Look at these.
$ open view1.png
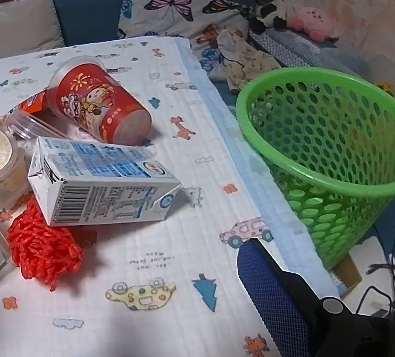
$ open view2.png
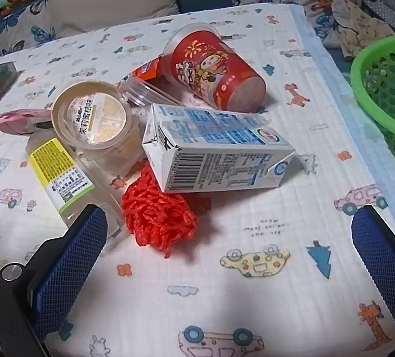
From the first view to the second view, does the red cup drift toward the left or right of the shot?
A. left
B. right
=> B.
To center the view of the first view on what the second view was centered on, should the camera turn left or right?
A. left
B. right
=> A.
